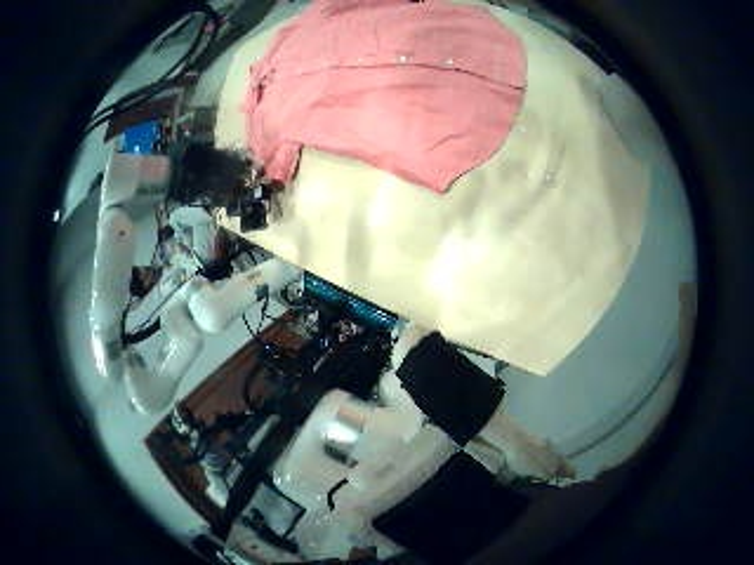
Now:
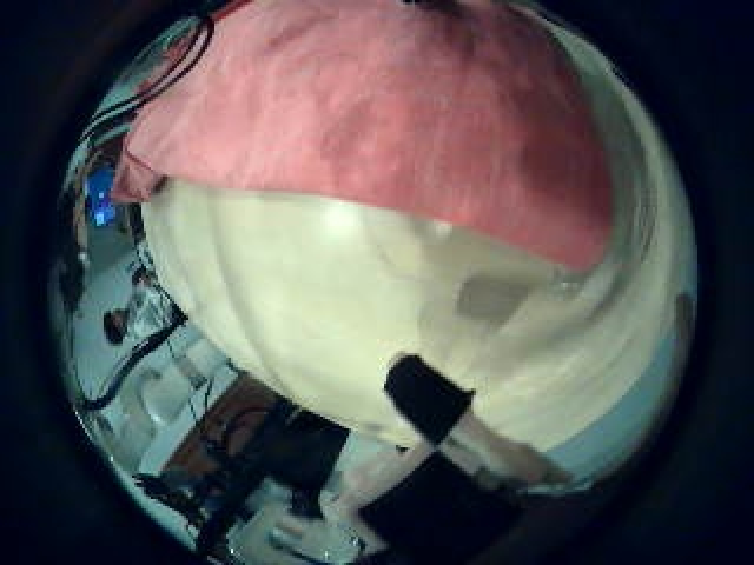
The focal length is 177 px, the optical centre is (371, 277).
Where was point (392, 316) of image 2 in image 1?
[473, 186]
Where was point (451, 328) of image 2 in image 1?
[494, 191]
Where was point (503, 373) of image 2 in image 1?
[516, 219]
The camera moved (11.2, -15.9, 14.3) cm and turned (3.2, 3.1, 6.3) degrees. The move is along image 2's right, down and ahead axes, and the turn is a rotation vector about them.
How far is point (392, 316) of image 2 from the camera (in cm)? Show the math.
In image 1: (473, 186)
Lens distortion: too large to triangulate
Estimated depth ≈ 9.5 cm
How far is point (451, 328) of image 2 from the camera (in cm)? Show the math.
In image 1: (494, 191)
Lens distortion: too large to triangulate
Estimated depth ≈ 8.6 cm
